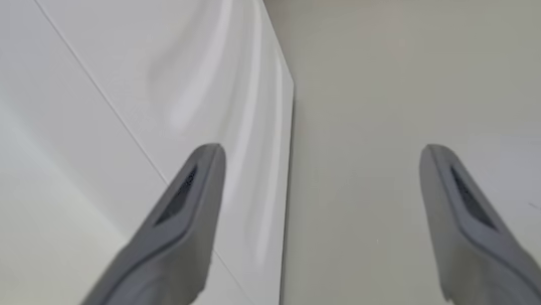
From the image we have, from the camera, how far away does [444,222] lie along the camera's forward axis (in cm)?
9.0

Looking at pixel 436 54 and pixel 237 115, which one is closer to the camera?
pixel 237 115

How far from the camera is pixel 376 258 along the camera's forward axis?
54.7cm

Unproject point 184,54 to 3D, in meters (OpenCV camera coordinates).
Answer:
(-0.070, -0.079, 0.400)

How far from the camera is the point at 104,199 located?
278 millimetres

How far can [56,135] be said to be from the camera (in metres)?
0.248

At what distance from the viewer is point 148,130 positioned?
0.329 metres

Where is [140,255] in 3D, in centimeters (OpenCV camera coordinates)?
(-2.1, 1.6, 8.2)

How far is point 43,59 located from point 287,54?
25.76 inches

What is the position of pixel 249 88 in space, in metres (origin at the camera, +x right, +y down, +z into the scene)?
(-0.024, -0.073, 0.554)

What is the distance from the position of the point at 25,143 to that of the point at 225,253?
8.23 inches

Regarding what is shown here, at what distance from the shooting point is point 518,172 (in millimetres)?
559

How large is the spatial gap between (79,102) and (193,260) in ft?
0.666

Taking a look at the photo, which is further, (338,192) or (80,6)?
(338,192)

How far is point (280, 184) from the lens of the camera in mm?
615

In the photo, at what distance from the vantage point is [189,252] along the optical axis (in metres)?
0.086

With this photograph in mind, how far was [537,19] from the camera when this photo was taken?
0.726 metres

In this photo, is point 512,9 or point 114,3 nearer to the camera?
point 114,3

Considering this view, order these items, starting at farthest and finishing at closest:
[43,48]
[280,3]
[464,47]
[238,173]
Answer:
1. [280,3]
2. [464,47]
3. [238,173]
4. [43,48]

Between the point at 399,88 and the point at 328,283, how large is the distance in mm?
322

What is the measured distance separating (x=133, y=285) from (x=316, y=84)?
72.9 cm

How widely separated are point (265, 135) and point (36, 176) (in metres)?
0.349

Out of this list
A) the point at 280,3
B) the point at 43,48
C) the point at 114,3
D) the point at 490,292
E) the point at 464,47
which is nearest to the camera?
the point at 490,292
